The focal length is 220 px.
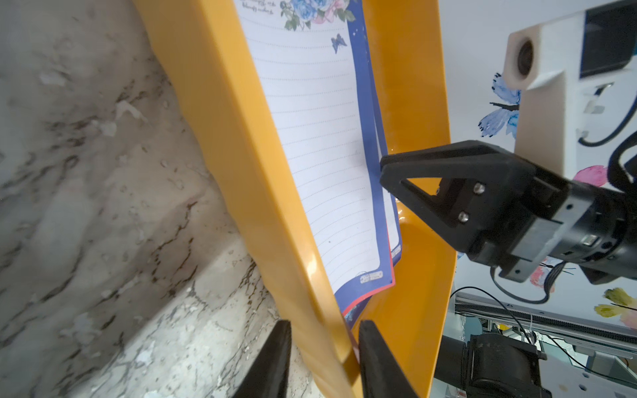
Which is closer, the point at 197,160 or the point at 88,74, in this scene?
the point at 88,74

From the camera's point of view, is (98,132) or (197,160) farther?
(197,160)

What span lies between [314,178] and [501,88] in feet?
1.420

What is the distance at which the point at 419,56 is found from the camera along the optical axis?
0.711ft

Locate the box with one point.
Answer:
(242, 155)

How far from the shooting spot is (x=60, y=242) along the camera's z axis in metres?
0.076

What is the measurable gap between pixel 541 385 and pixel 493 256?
287mm

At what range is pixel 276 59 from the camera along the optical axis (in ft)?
0.395

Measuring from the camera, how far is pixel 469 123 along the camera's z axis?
0.437 meters

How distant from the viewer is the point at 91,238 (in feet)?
0.269

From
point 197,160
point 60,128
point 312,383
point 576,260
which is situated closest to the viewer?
point 60,128

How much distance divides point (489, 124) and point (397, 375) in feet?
1.646

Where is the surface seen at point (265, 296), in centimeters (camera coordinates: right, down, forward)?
(-3.6, 5.6, 14.3)

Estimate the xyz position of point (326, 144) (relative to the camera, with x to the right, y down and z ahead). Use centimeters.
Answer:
(0.4, -3.8, 15.5)

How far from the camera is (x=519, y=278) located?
135 millimetres

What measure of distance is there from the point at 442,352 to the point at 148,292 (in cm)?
41.3

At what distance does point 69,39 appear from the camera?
7.8 cm

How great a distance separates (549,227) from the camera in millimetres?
120
